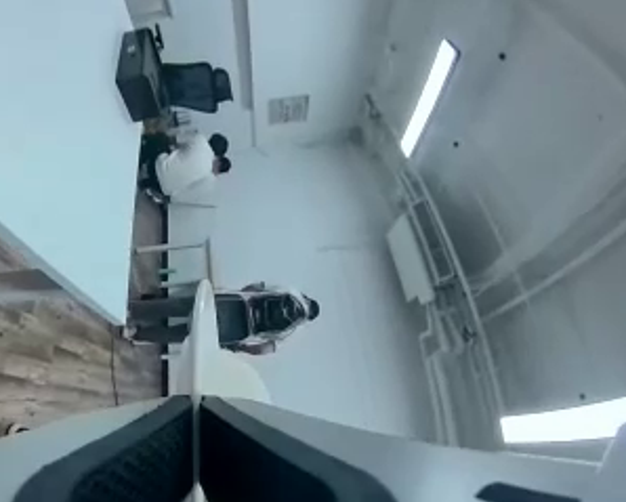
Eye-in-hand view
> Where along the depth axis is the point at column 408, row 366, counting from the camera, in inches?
146.5 in.
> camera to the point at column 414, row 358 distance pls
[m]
3.778 m.
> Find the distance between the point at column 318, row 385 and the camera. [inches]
135.3 in.
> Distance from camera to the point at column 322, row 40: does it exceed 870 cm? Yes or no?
No.
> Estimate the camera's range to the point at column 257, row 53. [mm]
3426 mm.
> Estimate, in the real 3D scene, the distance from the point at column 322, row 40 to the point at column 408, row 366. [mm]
3879 mm.
